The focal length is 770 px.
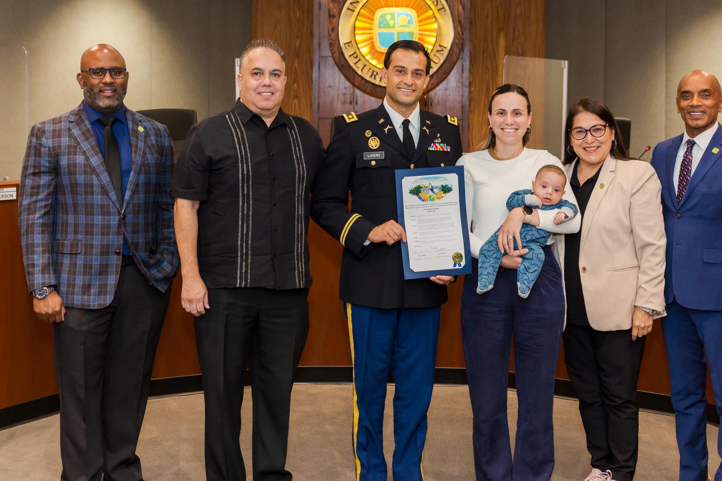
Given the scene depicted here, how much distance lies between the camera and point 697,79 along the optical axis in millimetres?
3017

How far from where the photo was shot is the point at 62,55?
25.1 feet

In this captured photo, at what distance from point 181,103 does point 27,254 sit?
18.2 ft

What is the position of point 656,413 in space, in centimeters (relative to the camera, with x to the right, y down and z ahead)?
(175, 102, 449)

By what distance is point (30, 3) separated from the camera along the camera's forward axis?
7.49 metres

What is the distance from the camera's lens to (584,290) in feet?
9.96

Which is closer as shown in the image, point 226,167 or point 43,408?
point 226,167

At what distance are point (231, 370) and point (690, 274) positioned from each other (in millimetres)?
1836

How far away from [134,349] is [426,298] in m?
1.21

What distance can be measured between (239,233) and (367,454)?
1.00m

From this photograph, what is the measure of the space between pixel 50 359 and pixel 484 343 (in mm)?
2674

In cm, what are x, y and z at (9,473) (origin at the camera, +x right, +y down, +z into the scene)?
(-159, 105, 352)

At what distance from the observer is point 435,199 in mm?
2839

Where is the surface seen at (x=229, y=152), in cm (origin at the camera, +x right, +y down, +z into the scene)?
(-48, -32, 286)

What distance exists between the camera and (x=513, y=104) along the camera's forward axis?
9.29ft

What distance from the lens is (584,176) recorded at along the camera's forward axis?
10.3 ft

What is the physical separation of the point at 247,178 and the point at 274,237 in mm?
242

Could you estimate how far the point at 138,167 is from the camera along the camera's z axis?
306 cm

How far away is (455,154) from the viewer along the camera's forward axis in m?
3.06

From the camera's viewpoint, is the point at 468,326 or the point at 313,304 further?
the point at 313,304
